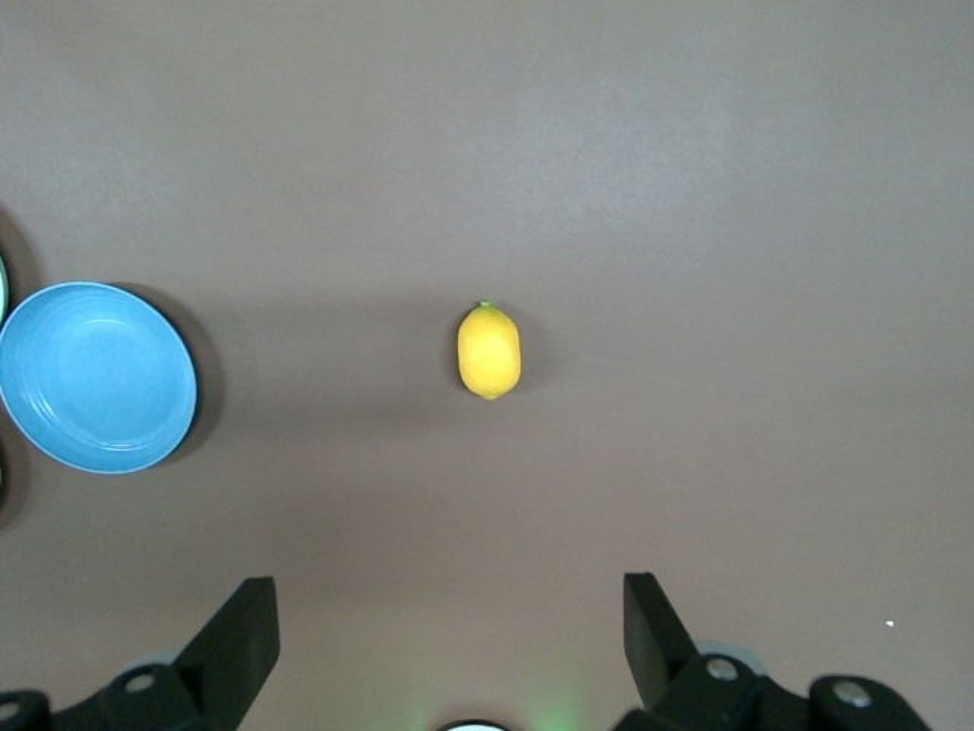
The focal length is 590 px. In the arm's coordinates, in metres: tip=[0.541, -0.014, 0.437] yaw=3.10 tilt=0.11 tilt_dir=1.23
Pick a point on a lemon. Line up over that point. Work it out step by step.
Lemon: at (489, 343)
Spot straight below the gripper: (488, 340)
Error right in the image ≈ 0.001 m
Error up in the image ≈ -0.002 m
Image right, in the arm's axes = (cos(yaw), sin(yaw)) = (cos(3.10), sin(3.10)) = (-0.999, 0.042)
Image up, in the arm's axes = (-sin(yaw), cos(yaw)) = (-0.042, -0.999)
Move = error right × image right + error up × image up = 0.001 × (-0.999, 0.042) + (-0.002) × (-0.042, -0.999) = (-0.001, 0.002) m
Goal = tip + move = (0.541, -0.014) + (-0.001, 0.002) = (0.540, -0.012) m
Distance to move = √((-0.001)² + 0.002²) = 0.002 m
Lined up before moving (within 0.02 m)? 0.002 < 0.02, so yes
